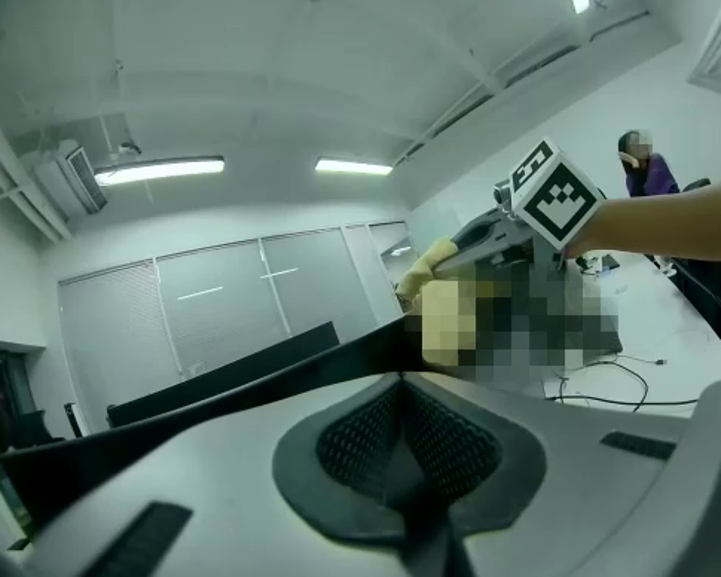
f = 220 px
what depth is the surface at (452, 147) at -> 3.191 m
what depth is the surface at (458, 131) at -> 3.023 m
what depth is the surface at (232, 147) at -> 2.502 m
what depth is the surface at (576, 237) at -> 0.162 m
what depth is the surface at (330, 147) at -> 3.178 m
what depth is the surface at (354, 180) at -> 3.651 m
